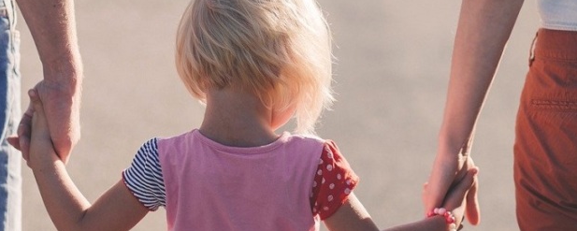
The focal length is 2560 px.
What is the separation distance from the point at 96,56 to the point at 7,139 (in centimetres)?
1130

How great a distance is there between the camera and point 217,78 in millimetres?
5193

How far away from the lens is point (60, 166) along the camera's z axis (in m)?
5.45

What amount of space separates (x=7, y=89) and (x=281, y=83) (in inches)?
27.2

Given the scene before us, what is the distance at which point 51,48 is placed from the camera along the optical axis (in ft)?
17.9

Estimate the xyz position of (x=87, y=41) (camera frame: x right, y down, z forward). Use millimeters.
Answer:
(-1370, -504, 17431)

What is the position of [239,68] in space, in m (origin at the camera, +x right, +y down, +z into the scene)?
(-0.10, -0.09, 5.15)

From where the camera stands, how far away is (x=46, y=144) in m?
5.46

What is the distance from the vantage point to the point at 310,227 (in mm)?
5128

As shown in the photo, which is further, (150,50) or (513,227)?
(150,50)

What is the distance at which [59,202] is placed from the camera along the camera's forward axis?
5.38 metres

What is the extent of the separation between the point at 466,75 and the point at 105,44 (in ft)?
37.5

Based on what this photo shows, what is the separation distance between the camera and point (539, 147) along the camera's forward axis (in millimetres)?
5525

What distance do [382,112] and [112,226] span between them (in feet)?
29.0

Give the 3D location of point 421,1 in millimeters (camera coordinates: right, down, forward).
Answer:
(998, -857, 19248)

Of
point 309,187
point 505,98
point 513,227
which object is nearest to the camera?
point 309,187

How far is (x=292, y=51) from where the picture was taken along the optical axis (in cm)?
519

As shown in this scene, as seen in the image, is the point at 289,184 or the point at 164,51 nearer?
the point at 289,184

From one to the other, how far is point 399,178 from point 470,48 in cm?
626

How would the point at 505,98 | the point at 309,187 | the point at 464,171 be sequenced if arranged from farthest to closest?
the point at 505,98, the point at 464,171, the point at 309,187

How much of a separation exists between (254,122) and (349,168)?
21 centimetres

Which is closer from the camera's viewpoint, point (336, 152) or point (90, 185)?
point (336, 152)

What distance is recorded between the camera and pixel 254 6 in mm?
5174
